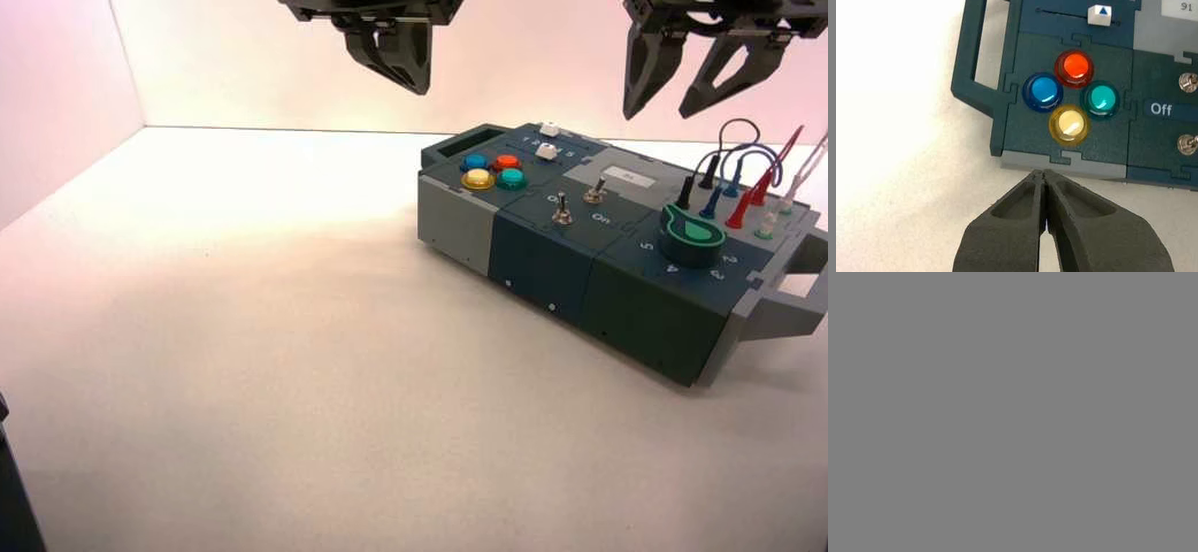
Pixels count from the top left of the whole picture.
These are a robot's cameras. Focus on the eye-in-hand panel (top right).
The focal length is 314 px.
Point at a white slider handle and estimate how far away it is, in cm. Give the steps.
Pixel: (1100, 14)
Opposite edges: (1088, 15), (1110, 15)
Size in pixels = 1110 − 1088 = 22 px
Real size ≈ 1.8 cm
Depth = focal length × real size / size in pixels = 314 × 1.8 / 22 = 25.7 cm
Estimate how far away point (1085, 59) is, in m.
0.252
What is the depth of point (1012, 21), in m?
0.260
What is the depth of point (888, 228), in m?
0.303
